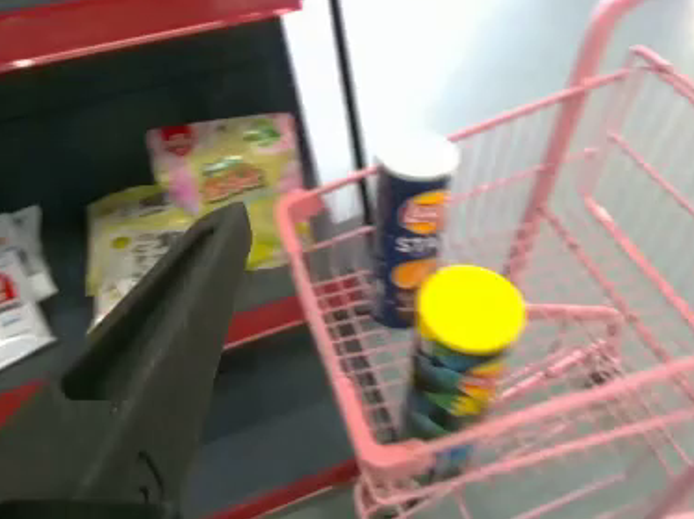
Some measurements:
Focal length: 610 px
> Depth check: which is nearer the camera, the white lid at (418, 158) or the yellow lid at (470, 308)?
yellow lid
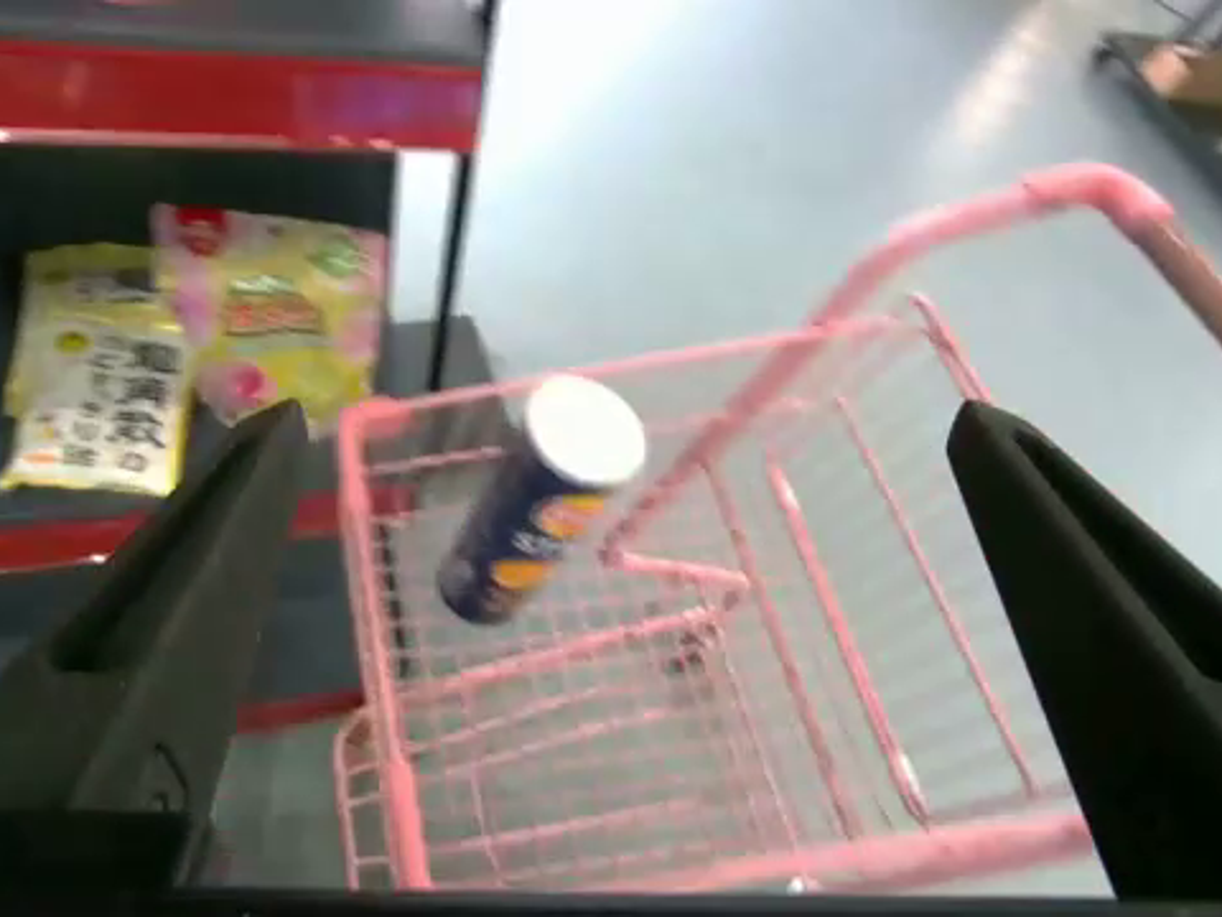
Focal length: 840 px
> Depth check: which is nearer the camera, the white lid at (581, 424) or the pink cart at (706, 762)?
white lid
